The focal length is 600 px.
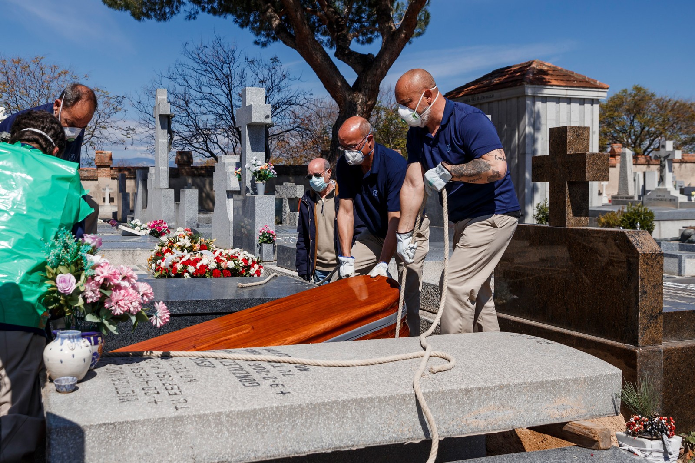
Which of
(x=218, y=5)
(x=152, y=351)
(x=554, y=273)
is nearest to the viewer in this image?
(x=152, y=351)

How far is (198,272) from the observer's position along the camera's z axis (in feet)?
20.2

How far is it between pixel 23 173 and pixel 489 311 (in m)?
2.62

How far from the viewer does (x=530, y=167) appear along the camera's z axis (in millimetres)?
10789

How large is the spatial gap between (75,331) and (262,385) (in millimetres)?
683

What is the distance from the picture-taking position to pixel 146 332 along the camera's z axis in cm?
438

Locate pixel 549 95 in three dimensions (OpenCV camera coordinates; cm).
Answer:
(366, -247, 1088)

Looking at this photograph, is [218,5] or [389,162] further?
[218,5]

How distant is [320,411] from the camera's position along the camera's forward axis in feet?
6.81

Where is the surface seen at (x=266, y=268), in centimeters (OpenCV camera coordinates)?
(-108, 49, 796)

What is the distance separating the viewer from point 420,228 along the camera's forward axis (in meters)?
4.18

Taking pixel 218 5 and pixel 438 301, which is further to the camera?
pixel 218 5

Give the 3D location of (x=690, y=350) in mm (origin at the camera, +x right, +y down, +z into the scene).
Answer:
(1940, 672, 3395)

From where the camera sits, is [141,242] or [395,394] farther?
[141,242]

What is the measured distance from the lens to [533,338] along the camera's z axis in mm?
3051

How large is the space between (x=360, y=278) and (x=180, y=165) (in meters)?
21.5

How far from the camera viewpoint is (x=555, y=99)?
36.0 ft

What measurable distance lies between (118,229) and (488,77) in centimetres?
901

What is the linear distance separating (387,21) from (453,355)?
12770 millimetres

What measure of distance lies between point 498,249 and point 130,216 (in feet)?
52.2

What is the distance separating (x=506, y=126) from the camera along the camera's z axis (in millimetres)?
11164

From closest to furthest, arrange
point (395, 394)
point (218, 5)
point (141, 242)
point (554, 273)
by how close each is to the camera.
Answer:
point (395, 394) → point (554, 273) → point (141, 242) → point (218, 5)

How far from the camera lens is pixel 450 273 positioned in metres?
3.34
